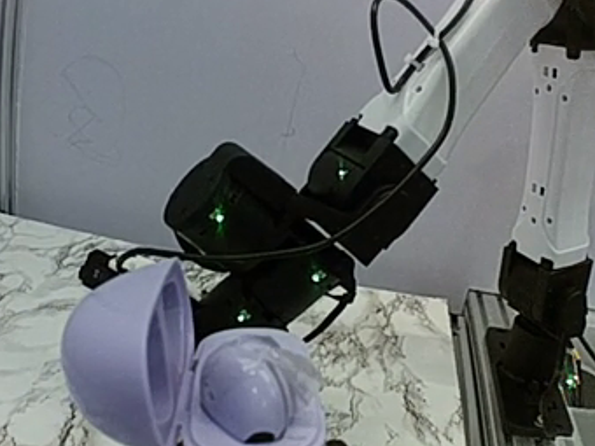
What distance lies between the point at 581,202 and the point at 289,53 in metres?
0.418

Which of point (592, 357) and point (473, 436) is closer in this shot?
point (473, 436)

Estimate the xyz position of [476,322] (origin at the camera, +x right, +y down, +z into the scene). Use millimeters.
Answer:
(220, 124, 701)

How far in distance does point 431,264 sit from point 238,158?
0.490 m

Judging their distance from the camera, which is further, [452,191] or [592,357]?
[452,191]

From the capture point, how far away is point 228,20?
741 mm

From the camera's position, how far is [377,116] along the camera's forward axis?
40.6cm

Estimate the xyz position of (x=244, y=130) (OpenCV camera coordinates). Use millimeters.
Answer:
(-71, -124, 784)

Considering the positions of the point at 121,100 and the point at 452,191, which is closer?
the point at 452,191

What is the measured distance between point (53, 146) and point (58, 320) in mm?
376

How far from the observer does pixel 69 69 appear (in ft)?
2.644

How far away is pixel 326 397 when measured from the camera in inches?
20.58

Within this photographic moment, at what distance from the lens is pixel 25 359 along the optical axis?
1.630 ft

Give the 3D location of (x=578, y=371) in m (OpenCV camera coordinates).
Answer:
(0.311, 0.169, 0.595)

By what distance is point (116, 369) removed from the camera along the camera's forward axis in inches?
2.98

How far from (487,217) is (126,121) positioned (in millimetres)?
517

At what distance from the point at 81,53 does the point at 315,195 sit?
554mm

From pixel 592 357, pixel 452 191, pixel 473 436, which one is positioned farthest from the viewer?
pixel 452 191

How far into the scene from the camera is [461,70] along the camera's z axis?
1.277 ft

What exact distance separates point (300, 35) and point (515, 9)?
0.390 m

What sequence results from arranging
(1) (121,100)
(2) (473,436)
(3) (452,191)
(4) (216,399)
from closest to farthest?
(4) (216,399)
(2) (473,436)
(3) (452,191)
(1) (121,100)

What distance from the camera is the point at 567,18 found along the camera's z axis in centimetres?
40.6

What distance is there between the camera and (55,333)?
0.548 metres
